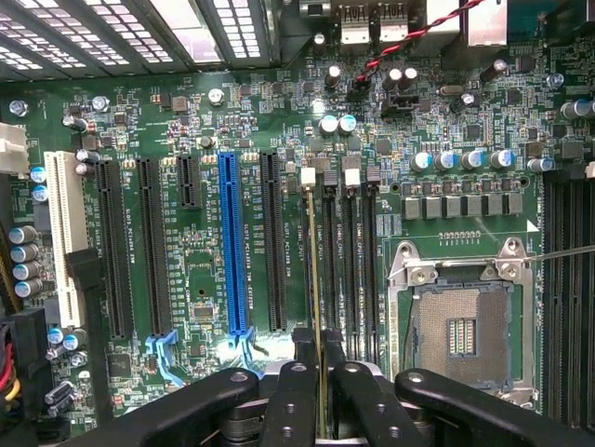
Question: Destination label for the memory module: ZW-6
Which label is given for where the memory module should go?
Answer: The memory module should go to ZW-6.

Question: What distance is the motherboard at pixel [204, 270] from the camera at? Reply in plain English.
Answer: About 7.5 inches from the camera.

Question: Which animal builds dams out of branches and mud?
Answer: Beavers build dams out of branches and mud.

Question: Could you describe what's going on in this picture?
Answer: A camera looks down on a green circuit board inside a computer case, with a row of long slots and an empty processor socket on the right. Black gripper fingers reach in from the bottom edge, near the narrow memory slots. A vented metal panel runs along the top left.

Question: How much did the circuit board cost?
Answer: Can't tell from the photo.

